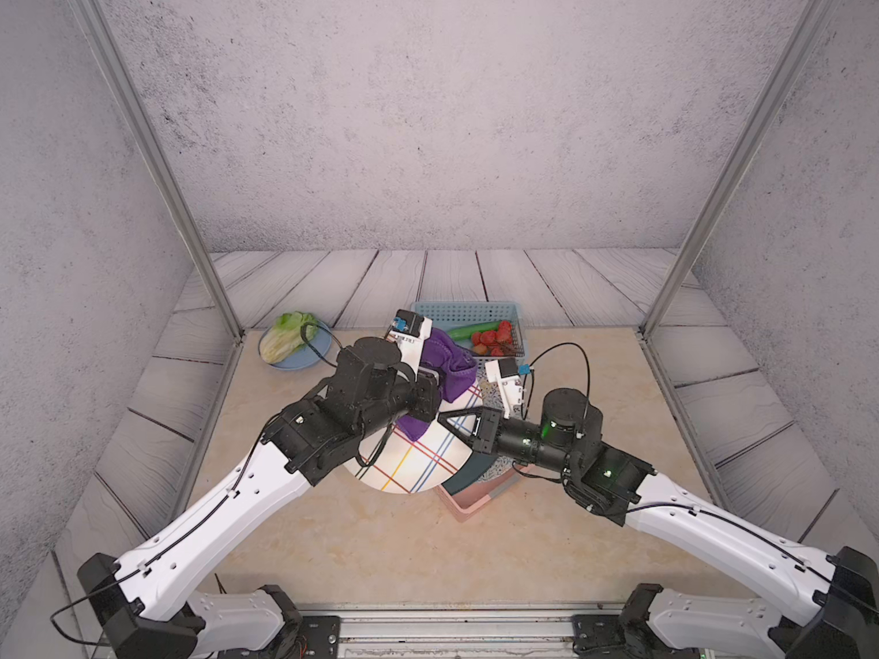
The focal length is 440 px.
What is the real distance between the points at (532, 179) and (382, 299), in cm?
48.6
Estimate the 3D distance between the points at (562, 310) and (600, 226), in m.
0.263
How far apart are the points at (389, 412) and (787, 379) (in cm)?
76.8
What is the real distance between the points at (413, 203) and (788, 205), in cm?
71.7
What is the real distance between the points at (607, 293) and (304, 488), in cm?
100.9
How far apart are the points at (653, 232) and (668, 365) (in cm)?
39.6
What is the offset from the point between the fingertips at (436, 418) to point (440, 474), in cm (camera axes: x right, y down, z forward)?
0.5, 8.1, -1.6
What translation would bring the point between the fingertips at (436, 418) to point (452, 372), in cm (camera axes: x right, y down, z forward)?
2.1, -7.3, -3.8
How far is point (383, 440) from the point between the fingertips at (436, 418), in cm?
10.3
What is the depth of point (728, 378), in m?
0.961
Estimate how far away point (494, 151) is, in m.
0.906
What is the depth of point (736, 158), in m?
0.888
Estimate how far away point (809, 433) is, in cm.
76.3
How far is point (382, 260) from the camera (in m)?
1.107
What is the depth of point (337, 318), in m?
1.247
